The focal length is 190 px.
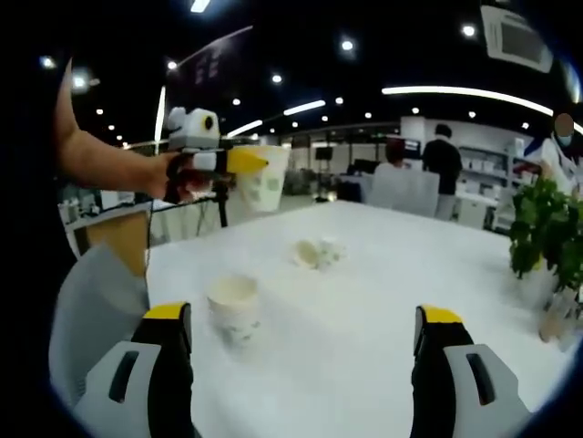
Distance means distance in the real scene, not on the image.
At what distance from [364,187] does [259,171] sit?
4.21 meters

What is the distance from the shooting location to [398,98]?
3451 mm

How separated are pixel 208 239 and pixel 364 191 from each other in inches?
154.64

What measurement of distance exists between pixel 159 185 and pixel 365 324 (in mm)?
403

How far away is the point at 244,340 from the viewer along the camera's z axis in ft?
0.77

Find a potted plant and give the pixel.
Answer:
(547, 237)

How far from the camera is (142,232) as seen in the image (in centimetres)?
147.5

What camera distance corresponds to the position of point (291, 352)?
9.24 inches

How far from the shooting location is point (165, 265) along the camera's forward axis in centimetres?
45.1

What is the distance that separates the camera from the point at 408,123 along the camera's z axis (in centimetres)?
408.3

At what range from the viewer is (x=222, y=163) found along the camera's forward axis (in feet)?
0.70

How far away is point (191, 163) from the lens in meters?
0.21

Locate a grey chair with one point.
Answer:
(91,310)

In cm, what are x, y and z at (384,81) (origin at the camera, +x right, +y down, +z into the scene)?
(166.6, -276.1, 280.1)

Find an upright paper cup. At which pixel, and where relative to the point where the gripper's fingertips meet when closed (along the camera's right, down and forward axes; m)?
[232,308], offset (-0.093, 0.050, 0.078)

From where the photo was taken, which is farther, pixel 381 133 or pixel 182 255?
pixel 381 133

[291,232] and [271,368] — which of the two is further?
[291,232]

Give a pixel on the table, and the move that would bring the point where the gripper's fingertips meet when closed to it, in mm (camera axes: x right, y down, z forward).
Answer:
[383,301], offset (153, 104, 209)

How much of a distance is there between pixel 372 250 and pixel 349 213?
45.2cm

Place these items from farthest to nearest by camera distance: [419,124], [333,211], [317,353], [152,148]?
[152,148] → [419,124] → [333,211] → [317,353]

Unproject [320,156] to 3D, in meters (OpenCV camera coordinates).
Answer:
(0.522, -1.721, 4.895)
